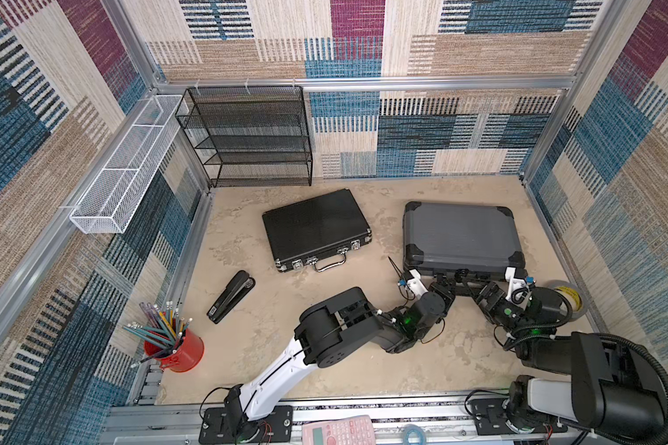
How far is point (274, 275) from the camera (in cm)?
98.5
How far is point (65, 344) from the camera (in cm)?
66.0
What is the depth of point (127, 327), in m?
0.737
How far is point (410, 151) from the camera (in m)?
1.190
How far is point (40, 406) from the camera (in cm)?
60.3
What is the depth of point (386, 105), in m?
1.044
